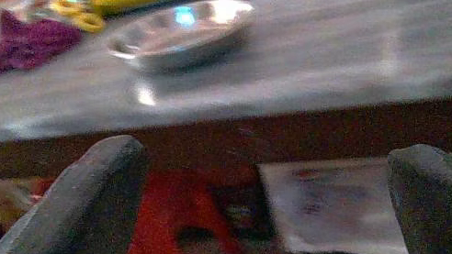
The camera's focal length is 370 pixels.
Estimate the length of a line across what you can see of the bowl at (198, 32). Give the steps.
Physical size ≈ 13.3 cm
Edge pixels: (112, 54), (251, 19)
Apparent size = √((251 − 112)² + (54 − 19)²) = 143 px
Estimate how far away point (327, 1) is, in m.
0.430
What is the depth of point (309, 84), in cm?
27.1
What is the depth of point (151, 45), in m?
0.399
